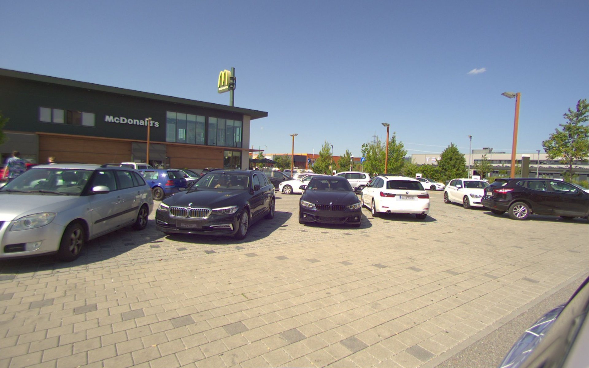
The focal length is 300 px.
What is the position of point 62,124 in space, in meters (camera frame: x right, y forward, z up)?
(-23.64, 31.55, 5.55)

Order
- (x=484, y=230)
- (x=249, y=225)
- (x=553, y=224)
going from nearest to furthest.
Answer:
(x=249, y=225)
(x=484, y=230)
(x=553, y=224)

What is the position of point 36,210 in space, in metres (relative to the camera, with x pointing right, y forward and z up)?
(-3.56, 4.26, -0.40)

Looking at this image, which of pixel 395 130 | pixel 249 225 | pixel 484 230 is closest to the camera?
pixel 249 225

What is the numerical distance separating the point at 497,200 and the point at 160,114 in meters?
35.5

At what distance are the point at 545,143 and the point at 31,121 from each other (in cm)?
4340

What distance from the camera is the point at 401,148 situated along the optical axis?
28.2 meters

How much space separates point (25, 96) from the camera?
2979 centimetres

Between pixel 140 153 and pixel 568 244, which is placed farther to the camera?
pixel 140 153

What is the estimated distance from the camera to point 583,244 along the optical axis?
7.42 meters

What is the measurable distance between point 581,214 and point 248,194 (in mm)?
12357

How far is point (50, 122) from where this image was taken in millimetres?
31085

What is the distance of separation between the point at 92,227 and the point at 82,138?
33.6 m

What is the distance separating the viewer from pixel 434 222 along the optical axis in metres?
9.83

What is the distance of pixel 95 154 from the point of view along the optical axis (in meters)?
33.3

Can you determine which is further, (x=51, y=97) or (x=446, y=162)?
(x=446, y=162)

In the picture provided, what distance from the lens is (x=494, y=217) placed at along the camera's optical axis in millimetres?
11486

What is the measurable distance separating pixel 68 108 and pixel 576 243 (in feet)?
130

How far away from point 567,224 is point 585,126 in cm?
1135

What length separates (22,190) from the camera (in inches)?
193

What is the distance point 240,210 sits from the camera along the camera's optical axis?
6309 millimetres

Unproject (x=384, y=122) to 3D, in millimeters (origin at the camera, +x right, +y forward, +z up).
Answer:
(8489, 27605, 5068)

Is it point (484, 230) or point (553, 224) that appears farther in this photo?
point (553, 224)
